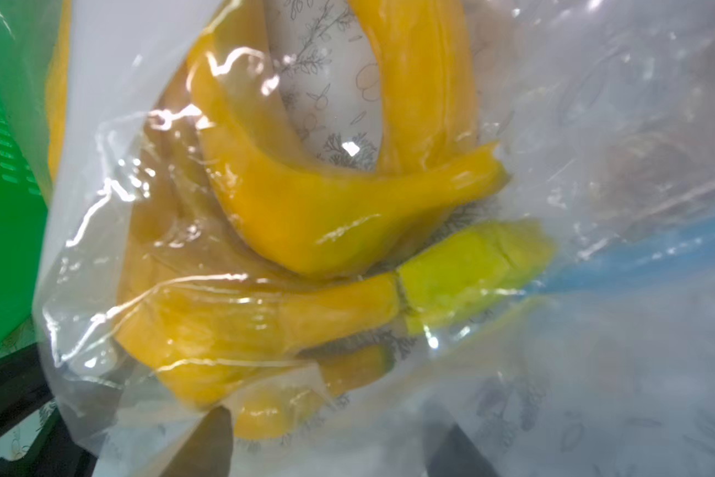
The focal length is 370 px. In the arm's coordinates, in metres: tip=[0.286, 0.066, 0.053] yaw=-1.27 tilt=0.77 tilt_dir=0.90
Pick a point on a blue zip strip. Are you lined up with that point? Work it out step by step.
Blue zip strip: at (702, 230)
Going straight down, the gripper lands at: (372, 389)
Offset right in the image ~ 0.090 m
Offset up in the image ~ 0.046 m
Image right, in the arm's axes = (cos(yaw), sin(yaw)) = (cos(-1.27), sin(-1.27)) = (0.296, -0.955)
Image up, in the arm's axes = (-sin(yaw), cos(yaw)) = (0.955, 0.296)
Move = offset right * image right + offset up * image up = 0.090 * (0.296, -0.955) + 0.046 * (0.955, 0.296) = (0.071, -0.072) m
New position = tip + move = (0.286, 0.066) + (0.071, -0.072) = (0.357, -0.006) m
Distance to move = sqrt(0.071**2 + (-0.072)**2) = 0.101 m
Lined up (within 0.02 m)? 0.101 >= 0.02, so no
